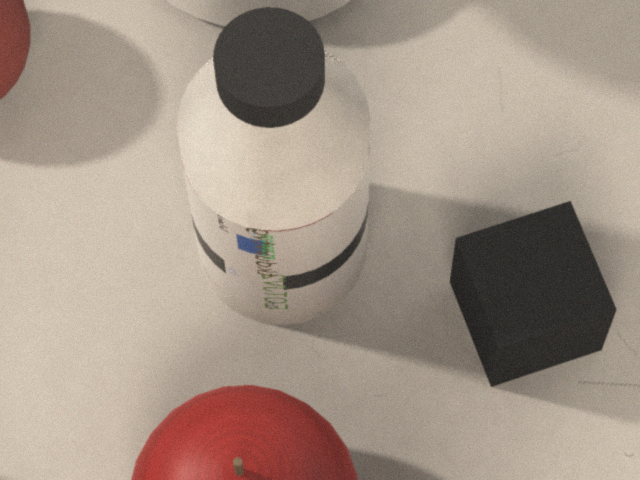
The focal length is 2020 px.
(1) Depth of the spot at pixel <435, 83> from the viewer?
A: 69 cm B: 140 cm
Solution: A
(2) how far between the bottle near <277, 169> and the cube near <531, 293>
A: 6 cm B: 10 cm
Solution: B
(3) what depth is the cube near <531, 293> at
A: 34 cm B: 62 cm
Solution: B
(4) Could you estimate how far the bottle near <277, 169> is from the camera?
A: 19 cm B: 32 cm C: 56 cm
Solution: C
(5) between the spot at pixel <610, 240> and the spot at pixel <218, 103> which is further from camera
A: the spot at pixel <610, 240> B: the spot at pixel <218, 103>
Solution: A
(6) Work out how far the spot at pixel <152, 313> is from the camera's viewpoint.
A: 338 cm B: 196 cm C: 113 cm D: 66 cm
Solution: D
